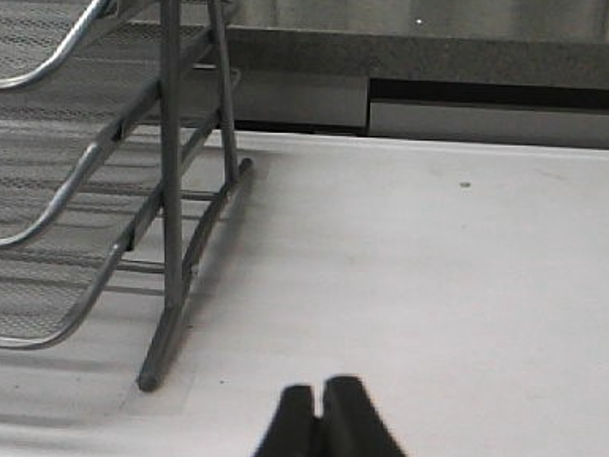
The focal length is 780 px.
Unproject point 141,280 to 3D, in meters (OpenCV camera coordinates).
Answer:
(-0.101, 0.032, 0.487)

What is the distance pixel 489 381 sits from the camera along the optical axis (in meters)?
0.404

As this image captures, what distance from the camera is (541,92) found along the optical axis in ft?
2.220

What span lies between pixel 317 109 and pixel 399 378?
35.5 cm

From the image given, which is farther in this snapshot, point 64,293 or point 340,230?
point 340,230

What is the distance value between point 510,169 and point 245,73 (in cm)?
24.6

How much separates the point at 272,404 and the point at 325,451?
304 mm

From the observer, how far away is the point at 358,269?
50.4 centimetres

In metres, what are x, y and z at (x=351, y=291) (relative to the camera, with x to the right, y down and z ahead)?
(0.029, 0.039, 0.479)

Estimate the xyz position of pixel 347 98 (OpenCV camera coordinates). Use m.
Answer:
(0.038, -0.116, 0.696)

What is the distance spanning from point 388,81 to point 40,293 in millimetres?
374

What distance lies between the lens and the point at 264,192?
1.982ft

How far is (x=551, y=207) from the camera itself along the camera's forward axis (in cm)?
58.5

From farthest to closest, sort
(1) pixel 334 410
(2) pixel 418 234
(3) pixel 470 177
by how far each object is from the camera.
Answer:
1. (3) pixel 470 177
2. (2) pixel 418 234
3. (1) pixel 334 410

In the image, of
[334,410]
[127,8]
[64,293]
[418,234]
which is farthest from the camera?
[418,234]

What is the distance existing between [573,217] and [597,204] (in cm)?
3.2

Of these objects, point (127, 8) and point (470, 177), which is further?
point (470, 177)

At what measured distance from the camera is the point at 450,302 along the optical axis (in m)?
0.469

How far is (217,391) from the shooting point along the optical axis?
1.296 ft

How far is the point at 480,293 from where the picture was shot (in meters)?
0.480

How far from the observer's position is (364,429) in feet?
0.312

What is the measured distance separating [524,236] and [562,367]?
0.147m

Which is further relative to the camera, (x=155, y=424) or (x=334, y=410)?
(x=155, y=424)
